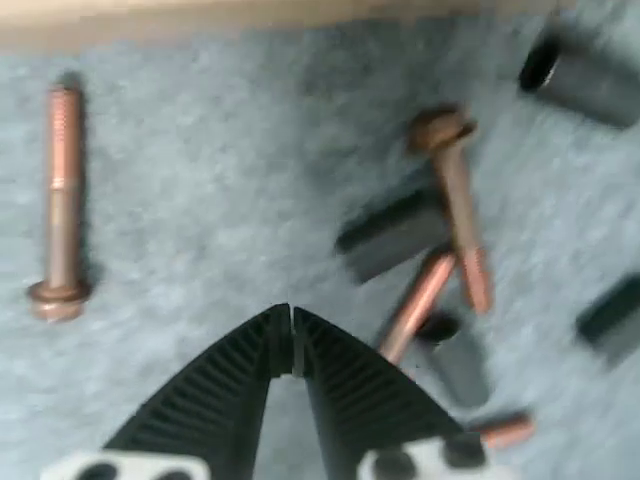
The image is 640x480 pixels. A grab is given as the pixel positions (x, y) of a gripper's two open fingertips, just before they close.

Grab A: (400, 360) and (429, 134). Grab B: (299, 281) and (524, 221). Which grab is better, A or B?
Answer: B

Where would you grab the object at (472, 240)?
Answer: [[296, 284], [535, 230]]

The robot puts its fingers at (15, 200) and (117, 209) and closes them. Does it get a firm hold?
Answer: Yes

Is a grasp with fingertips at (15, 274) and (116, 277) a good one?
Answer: Yes

